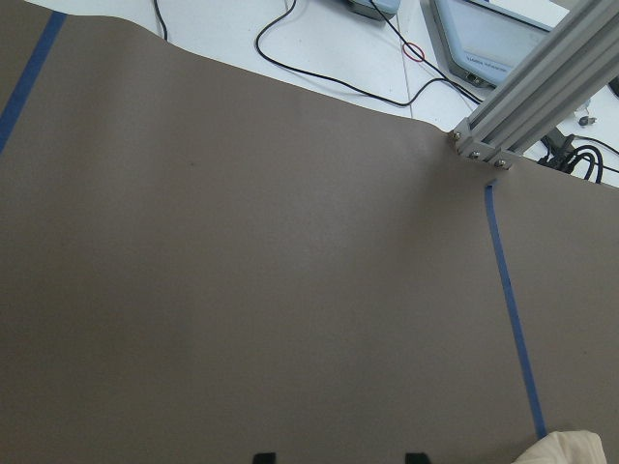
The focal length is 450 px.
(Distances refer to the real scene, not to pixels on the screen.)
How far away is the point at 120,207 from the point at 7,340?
100 millimetres

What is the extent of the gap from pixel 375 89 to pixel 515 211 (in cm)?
28.6

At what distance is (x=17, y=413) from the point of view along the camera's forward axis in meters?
0.220

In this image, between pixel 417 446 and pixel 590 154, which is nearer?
pixel 417 446

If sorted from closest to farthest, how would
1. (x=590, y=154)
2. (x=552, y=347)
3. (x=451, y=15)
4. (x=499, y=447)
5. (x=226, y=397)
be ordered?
(x=226, y=397), (x=499, y=447), (x=552, y=347), (x=590, y=154), (x=451, y=15)

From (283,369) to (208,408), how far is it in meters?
0.051

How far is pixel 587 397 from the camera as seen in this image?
0.363 meters

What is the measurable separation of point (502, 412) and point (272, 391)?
0.571 ft

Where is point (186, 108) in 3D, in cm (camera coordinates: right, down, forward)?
(-9.7, -9.9, 35.2)

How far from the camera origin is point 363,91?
0.623 meters

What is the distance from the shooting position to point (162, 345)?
0.260 m

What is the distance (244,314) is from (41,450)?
0.126 m

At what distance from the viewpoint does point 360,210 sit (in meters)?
0.370

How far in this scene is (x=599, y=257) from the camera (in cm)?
46.3

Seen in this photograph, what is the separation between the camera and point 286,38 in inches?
24.39

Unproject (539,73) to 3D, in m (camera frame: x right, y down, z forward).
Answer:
(0.187, -0.131, 0.366)

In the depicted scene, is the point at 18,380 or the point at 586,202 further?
the point at 586,202

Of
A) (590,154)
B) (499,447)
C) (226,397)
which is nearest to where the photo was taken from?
(226,397)

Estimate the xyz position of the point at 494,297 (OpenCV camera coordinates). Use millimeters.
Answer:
(156, 53, 379)

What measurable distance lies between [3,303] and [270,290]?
0.152 meters

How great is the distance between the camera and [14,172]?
0.277 meters

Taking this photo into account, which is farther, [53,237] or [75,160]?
[75,160]

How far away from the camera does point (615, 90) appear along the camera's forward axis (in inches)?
37.45
